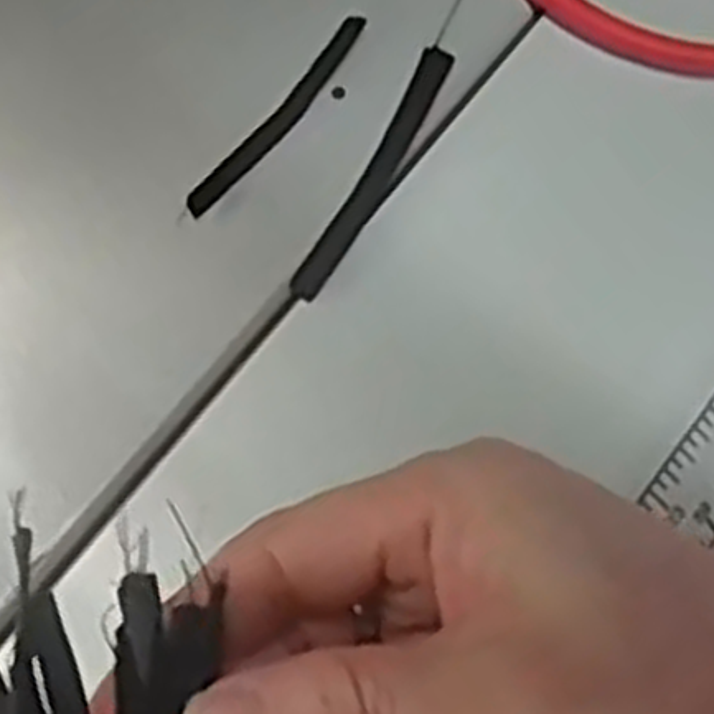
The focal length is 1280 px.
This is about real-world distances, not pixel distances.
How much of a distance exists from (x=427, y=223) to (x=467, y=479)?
0.320 feet

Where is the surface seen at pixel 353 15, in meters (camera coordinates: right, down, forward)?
(-0.001, -0.088, 0.331)

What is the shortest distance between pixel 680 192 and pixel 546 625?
5.66 inches

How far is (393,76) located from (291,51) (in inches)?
1.06

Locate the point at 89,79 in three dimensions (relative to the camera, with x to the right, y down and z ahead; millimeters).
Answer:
(-68, -71, 323)

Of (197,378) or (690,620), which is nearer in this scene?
(690,620)

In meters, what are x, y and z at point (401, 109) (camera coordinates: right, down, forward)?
(0.011, -0.062, 0.323)

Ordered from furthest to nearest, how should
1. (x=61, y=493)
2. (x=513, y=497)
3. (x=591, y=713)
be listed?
(x=61, y=493), (x=513, y=497), (x=591, y=713)

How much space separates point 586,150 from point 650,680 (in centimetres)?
15.2

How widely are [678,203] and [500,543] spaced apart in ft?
0.422

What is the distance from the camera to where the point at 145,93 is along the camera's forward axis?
12.68 inches

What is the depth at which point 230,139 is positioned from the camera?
0.318 metres

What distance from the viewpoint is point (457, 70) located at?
0.326m

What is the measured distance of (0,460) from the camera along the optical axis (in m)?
0.293

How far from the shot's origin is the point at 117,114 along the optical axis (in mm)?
321

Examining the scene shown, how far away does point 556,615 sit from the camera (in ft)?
0.703

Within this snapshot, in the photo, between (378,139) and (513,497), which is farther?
(378,139)

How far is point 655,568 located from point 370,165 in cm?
13.4

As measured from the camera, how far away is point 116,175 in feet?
1.037

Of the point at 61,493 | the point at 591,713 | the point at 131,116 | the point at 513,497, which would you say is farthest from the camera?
the point at 131,116

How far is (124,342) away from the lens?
0.303 m

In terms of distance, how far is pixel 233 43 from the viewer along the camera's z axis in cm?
32.9

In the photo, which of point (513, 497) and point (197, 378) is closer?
point (513, 497)
